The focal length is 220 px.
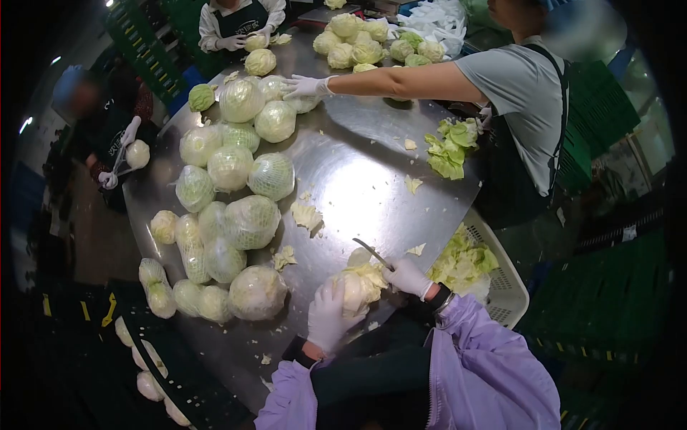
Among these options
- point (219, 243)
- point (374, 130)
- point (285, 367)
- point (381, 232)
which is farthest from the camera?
point (374, 130)

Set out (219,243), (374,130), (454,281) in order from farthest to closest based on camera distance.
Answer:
(454,281) > (374,130) > (219,243)

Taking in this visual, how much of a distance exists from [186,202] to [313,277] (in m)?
0.401

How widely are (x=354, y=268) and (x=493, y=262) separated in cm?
70.6

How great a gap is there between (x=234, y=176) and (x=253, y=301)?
31.0 centimetres

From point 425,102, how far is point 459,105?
13.4 cm

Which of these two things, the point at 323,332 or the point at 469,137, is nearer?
the point at 323,332

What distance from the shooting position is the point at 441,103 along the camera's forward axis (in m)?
0.712

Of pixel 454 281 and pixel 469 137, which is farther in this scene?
pixel 454 281

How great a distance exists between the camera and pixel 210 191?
1.683ft

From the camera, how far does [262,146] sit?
67.7cm

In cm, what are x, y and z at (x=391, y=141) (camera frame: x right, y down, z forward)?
(14.1, -22.1, 65.2)

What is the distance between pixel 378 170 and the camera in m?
0.631

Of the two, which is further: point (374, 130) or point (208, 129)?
point (374, 130)

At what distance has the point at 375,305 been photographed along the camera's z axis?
521 millimetres

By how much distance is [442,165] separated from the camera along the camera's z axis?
61.8cm

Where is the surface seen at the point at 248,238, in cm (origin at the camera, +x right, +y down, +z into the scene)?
(-23.1, 6.3, 48.4)

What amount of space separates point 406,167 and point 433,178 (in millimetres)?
88

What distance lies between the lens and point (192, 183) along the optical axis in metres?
0.468

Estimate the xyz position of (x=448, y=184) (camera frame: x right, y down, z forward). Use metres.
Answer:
(0.308, -0.083, 0.607)

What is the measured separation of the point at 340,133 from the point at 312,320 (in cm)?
55.0

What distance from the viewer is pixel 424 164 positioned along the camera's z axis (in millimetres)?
627

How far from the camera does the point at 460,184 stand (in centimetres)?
60.7
